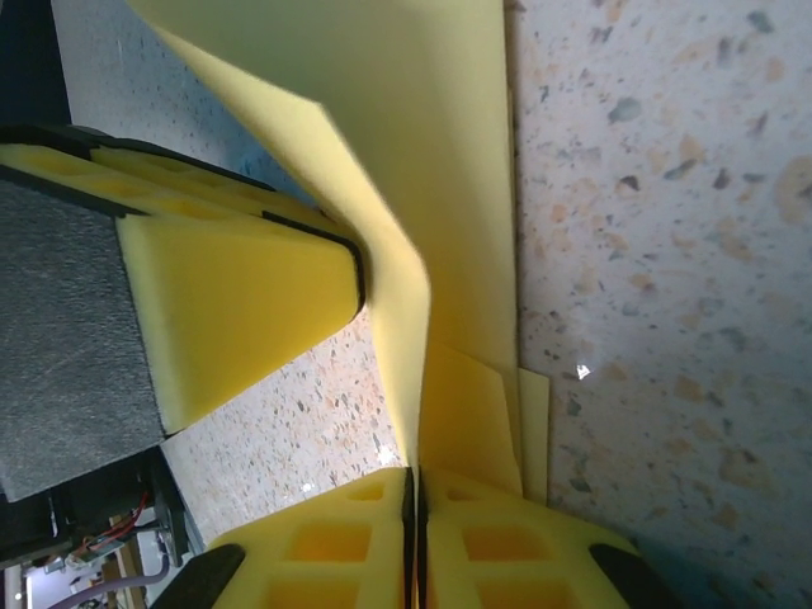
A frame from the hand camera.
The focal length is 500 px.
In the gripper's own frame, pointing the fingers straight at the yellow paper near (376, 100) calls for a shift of 0.01 metres left and 0.07 metres up.
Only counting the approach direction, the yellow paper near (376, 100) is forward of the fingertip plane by 0.02 metres.
